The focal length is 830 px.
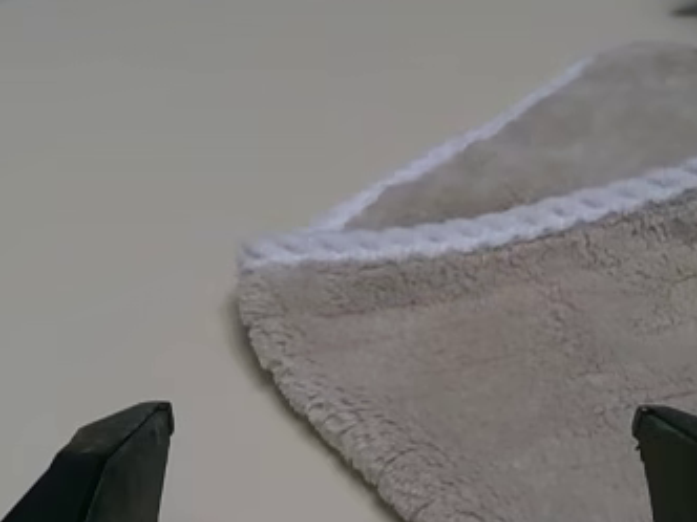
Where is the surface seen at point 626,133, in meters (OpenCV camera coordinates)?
(0.104, -0.047, 0.321)

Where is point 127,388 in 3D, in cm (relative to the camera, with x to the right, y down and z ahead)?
(-6.1, 3.6, 22.5)

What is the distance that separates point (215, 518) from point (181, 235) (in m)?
0.118

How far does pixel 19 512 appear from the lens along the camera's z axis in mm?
87

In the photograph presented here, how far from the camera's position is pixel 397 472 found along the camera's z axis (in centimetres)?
19.7

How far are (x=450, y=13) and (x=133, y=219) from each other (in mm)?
216

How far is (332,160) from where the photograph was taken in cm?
31.9

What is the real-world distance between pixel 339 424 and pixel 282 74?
0.695 feet

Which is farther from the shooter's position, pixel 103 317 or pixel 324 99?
pixel 324 99

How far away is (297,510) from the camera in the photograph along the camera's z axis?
191mm

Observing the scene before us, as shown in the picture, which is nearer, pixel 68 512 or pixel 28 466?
pixel 68 512

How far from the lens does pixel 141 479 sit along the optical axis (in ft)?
0.356

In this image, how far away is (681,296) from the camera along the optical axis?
250mm

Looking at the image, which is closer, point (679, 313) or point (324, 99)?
point (679, 313)

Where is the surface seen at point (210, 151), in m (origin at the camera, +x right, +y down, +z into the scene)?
(-0.053, -0.042, 0.325)

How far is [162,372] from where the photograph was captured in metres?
0.230

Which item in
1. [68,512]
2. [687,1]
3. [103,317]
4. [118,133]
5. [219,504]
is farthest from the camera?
[687,1]

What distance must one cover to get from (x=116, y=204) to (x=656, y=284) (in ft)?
0.601

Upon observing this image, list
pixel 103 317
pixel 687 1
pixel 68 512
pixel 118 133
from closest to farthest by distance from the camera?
pixel 68 512, pixel 103 317, pixel 118 133, pixel 687 1

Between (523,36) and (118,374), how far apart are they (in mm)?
267

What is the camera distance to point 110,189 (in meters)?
0.306

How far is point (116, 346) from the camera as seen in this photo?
239mm

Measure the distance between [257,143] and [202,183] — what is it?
0.034 metres
